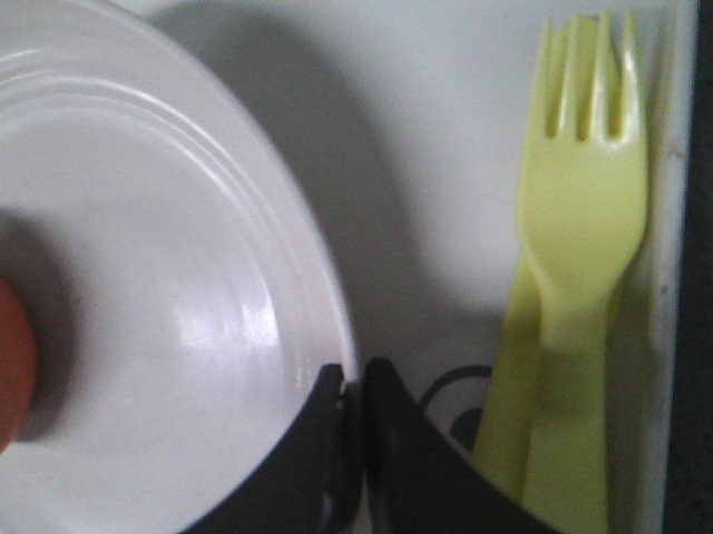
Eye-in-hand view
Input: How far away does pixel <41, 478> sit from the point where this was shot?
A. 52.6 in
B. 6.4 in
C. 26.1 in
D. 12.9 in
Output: B. 6.4 in
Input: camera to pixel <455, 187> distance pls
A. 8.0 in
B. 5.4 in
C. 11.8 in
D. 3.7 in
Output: B. 5.4 in
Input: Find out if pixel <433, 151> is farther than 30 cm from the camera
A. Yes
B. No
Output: B. No
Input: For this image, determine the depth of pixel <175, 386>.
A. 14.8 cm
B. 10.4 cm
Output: A. 14.8 cm
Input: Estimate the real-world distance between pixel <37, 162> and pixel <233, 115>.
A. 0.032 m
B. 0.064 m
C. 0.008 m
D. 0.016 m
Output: B. 0.064 m
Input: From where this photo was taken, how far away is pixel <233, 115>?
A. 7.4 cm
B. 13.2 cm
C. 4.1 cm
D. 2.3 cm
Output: B. 13.2 cm
